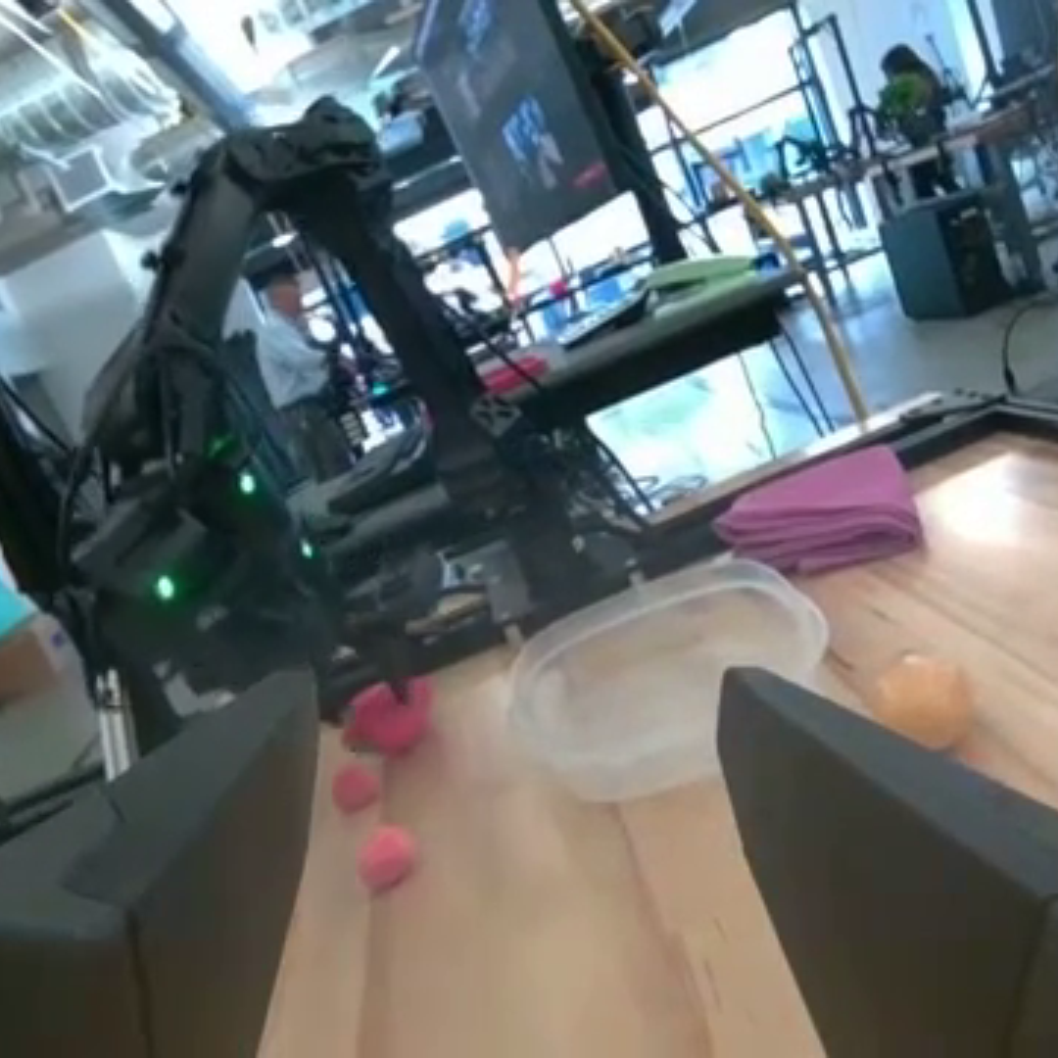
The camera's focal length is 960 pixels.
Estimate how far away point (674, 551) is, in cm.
78.0
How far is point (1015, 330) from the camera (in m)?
3.689
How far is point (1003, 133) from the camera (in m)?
3.788
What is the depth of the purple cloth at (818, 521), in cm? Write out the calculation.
Real size ≈ 12.0 cm
Endpoints: (735, 549), (908, 492)
Size in pixels = sqrt((908 - 735)^2 + (549 - 492)^2) = 182 px
Distance from the camera = focal length * real size / size in pixels = 960 * 12.0 / 182 = 63.3 cm
